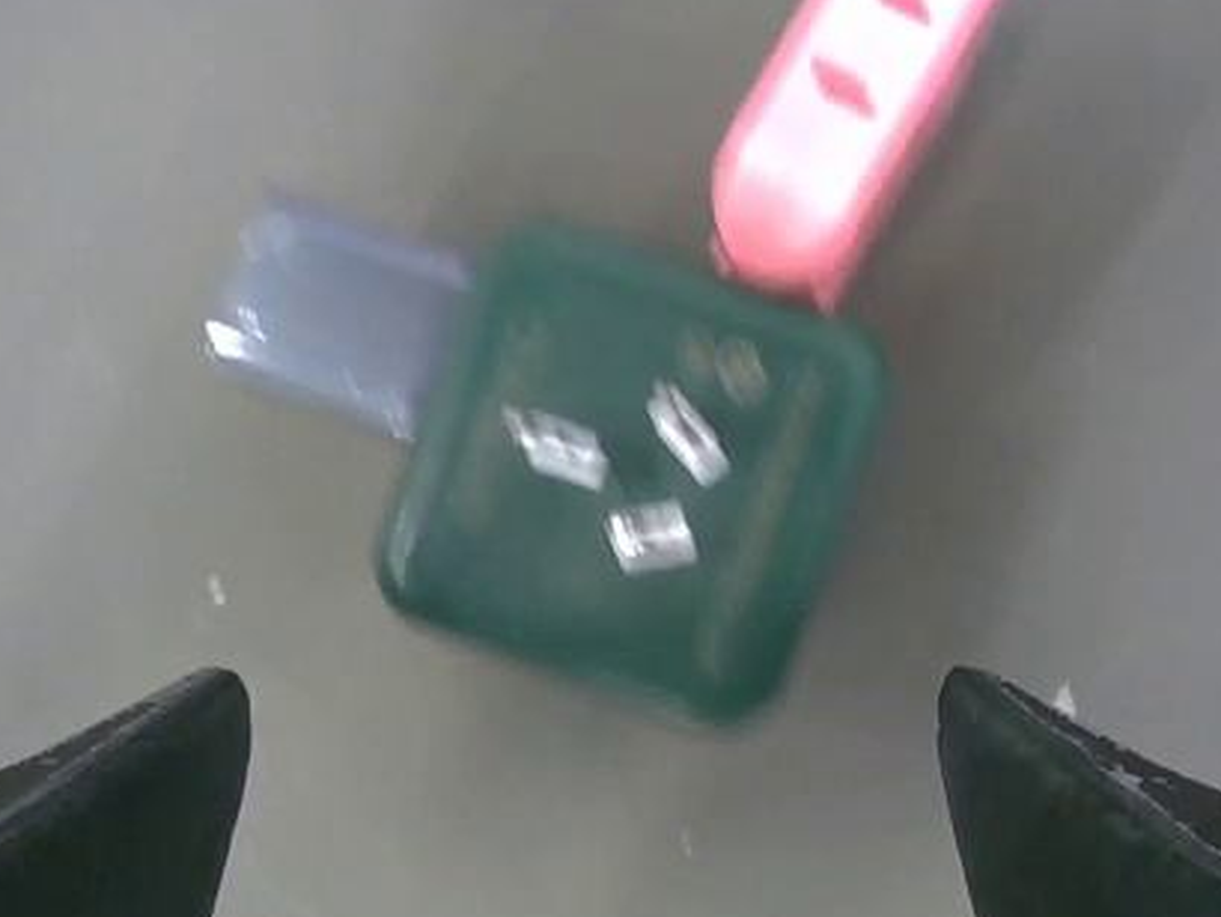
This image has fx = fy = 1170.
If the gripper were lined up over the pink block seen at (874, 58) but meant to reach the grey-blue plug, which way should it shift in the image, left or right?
left
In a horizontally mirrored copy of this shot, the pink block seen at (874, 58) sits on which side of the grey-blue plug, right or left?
left
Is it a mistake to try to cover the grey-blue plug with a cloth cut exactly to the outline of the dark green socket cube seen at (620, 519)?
no
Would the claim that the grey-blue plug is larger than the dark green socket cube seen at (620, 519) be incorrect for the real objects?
yes
